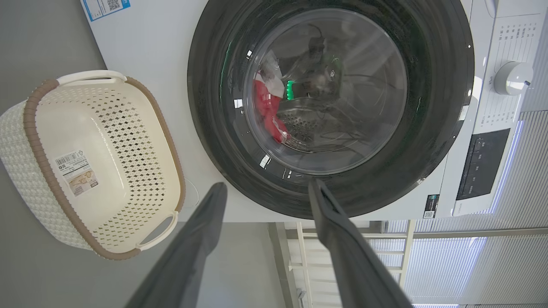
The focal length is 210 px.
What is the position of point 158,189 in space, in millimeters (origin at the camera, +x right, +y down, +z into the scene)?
(-263, 93, 474)

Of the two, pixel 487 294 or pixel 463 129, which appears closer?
pixel 463 129

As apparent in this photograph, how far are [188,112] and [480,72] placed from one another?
0.53 meters

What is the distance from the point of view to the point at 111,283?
0.42m

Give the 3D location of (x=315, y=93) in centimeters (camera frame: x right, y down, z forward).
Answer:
(8.9, -11.7, 43.8)

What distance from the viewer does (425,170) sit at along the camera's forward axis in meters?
0.36

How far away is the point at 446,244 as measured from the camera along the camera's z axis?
1636 millimetres

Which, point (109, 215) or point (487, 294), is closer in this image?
point (109, 215)

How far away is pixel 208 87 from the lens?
1.241 ft

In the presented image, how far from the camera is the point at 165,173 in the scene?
47.3 cm

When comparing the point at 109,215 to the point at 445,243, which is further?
the point at 445,243

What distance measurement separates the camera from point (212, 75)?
0.37 meters

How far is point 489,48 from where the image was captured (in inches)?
11.52

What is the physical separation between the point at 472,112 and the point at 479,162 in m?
0.11

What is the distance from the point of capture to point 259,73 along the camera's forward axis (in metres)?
0.43

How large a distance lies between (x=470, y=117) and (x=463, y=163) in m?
0.09

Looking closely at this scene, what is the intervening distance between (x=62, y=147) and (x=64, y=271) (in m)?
0.21

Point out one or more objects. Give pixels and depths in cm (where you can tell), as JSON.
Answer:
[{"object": "basket", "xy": [38, 141]}, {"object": "clothes", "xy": [265, 107], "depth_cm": 46.8}, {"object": "door", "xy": [214, 107], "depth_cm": 39.1}]
